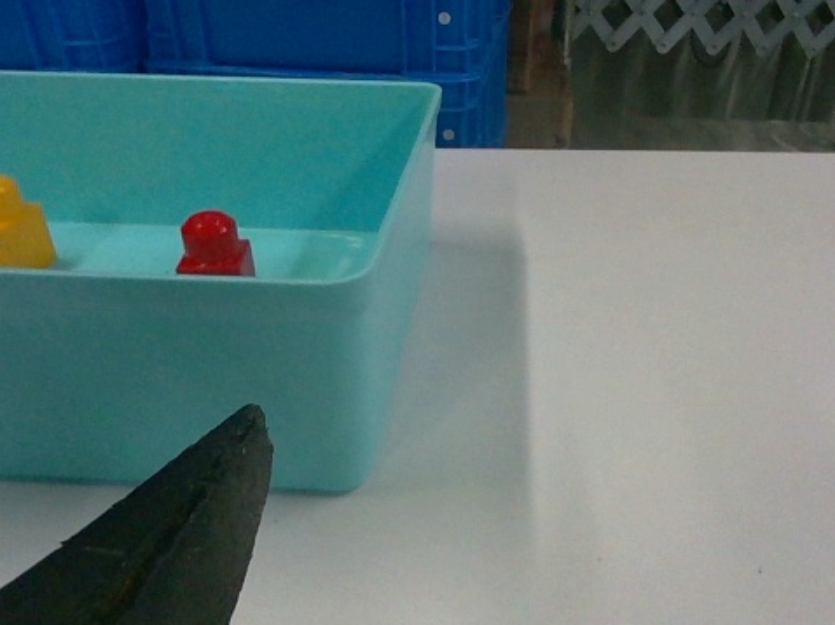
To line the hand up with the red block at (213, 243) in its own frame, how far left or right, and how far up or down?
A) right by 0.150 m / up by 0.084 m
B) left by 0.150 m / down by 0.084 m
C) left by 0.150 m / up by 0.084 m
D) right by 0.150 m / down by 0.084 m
B

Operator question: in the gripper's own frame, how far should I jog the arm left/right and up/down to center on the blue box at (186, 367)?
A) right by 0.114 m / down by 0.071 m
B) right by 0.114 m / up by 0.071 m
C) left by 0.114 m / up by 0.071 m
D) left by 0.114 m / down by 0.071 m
D

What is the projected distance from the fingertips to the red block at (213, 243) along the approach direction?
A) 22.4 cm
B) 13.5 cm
A

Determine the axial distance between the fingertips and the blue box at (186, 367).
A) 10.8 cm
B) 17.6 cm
A

